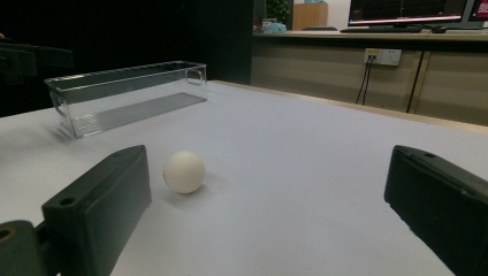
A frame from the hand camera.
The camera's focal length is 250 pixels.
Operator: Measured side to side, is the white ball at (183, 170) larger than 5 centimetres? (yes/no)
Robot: no
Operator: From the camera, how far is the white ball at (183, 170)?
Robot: Estimated at 22.2 centimetres.
